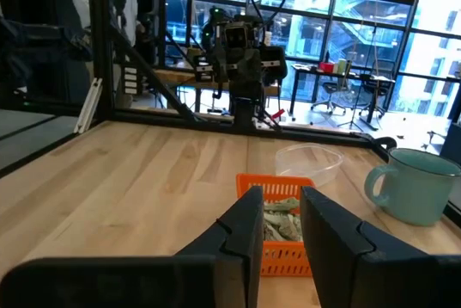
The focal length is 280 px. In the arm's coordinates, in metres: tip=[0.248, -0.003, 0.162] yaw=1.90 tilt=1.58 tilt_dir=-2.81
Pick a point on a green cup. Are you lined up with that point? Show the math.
Green cup: at (421, 175)
Going straight down, the gripper lands: below the image
Offset right in the image ≈ 0.234 m
Offset up in the image ≈ 0.277 m
Image right, in the arm's axes = (cos(yaw), sin(yaw)) = (cos(1.90), sin(1.90)) = (-0.323, 0.946)
Image up, in the arm's axes = (-sin(yaw), cos(yaw)) = (-0.946, -0.323)
Move = offset right × image right + offset up × image up = 0.234 × (-0.323, 0.946) + 0.277 × (-0.946, -0.323) = (-0.338, 0.132) m
New position = tip + move = (0.248, -0.003) + (-0.338, 0.132) = (-0.090, 0.129) m
Length of the move = √((-0.338)² + 0.132²) = 0.363 m
Lined up (within 0.02 m)? 0.363 ≥ 0.02, so no
